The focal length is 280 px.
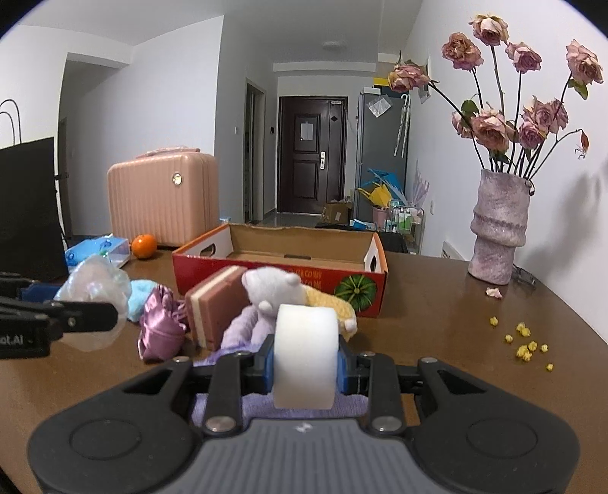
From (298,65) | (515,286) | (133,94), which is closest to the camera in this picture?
(515,286)

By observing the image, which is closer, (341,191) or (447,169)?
(447,169)

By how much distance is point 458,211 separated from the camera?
1.307 meters

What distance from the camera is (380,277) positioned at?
0.376m

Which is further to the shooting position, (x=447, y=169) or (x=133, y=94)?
(x=133, y=94)

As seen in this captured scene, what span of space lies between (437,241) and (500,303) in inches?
51.88

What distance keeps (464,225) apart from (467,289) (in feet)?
2.889

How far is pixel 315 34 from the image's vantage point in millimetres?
2625

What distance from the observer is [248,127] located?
140.96 inches

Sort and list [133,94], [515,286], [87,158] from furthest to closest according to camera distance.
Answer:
[87,158], [133,94], [515,286]

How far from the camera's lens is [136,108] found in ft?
8.338

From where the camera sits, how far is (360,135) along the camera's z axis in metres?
2.783

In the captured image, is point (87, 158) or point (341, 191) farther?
point (341, 191)

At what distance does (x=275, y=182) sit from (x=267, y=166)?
0.508 metres

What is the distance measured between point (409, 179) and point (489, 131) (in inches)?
100.21

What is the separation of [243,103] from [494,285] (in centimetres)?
361.3

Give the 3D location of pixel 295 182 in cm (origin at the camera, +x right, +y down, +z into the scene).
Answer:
(-17.3, -163.5, 484.8)

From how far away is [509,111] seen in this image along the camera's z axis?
2.202 ft

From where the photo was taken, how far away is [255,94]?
3585mm

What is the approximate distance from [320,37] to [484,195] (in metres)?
3.713

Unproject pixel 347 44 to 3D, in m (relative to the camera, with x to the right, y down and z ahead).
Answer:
(0.581, -3.160, 2.890)

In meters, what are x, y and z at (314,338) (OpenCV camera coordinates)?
(0.004, 0.028, 0.122)

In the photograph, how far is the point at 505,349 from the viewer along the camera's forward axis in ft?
1.039
